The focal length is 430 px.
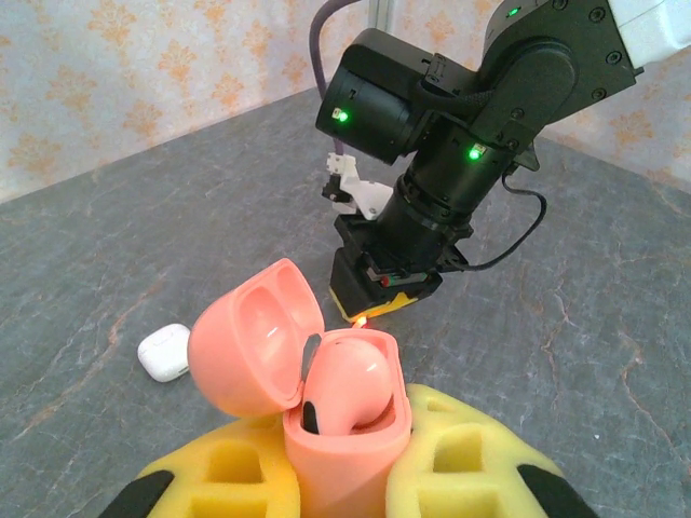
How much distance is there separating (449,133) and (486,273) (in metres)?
0.226

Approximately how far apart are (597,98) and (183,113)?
0.575m

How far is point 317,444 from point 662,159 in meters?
0.755

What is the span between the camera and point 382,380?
2.76 inches

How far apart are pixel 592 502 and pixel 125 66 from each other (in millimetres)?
667

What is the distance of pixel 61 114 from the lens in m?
0.517

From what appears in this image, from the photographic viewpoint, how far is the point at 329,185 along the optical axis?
37.1 centimetres

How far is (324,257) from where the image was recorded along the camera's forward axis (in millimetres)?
458

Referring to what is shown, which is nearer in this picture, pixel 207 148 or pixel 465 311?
pixel 465 311

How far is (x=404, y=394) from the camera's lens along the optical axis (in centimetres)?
7.7

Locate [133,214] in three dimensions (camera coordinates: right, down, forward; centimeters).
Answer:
(-24.4, -5.4, 49.9)

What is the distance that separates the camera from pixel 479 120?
0.232 meters

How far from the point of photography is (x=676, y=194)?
1.865 ft

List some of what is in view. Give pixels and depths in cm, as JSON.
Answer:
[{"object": "coral charging case", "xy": [343, 447], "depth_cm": 6.2}]

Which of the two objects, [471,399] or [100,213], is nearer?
[471,399]

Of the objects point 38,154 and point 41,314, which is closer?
point 41,314

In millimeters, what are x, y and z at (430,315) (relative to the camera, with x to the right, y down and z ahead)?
(86, 53, 405)

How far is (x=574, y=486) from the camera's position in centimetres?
29.7
